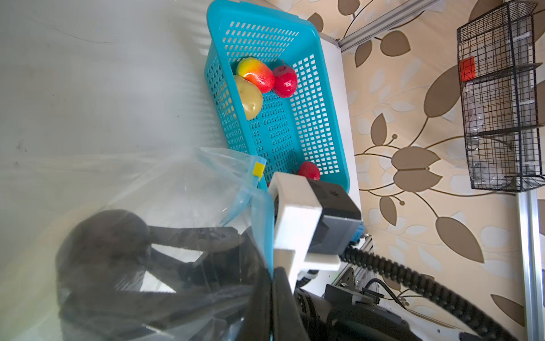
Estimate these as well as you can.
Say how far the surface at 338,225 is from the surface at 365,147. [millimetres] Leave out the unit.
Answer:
768
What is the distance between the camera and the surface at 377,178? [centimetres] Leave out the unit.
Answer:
75.4
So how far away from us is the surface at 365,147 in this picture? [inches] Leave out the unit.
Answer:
30.2
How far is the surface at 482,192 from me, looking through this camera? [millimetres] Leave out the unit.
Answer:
554
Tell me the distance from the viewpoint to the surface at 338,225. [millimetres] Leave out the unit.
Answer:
90
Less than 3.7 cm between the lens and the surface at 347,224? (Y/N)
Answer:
N
